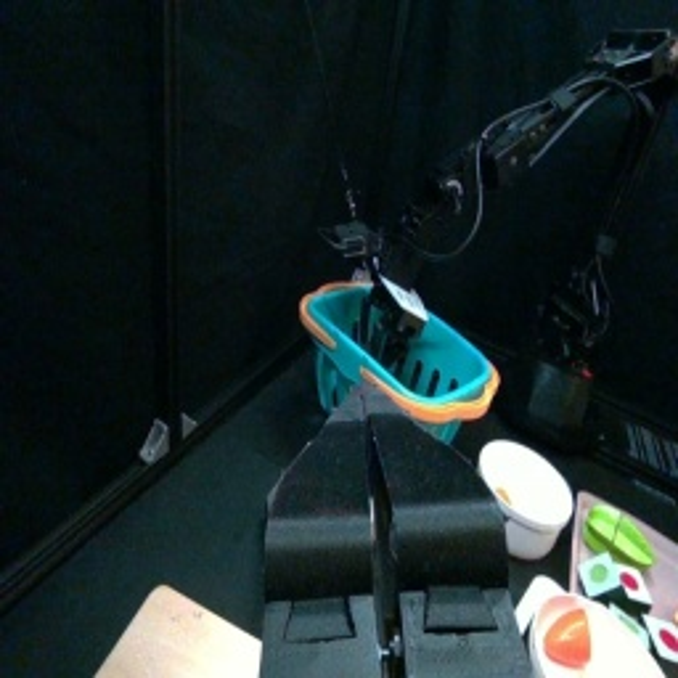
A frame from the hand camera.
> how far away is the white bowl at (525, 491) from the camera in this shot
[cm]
Roughly 57.9 cm
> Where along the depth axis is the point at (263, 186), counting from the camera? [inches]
Roughly 24.1 in
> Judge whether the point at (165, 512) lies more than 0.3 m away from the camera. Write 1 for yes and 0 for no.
1
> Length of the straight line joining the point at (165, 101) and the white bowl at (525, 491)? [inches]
Roughly 22.6 in
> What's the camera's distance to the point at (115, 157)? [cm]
Roughly 38.9 cm
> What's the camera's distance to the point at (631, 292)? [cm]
Roughly 88.4 cm
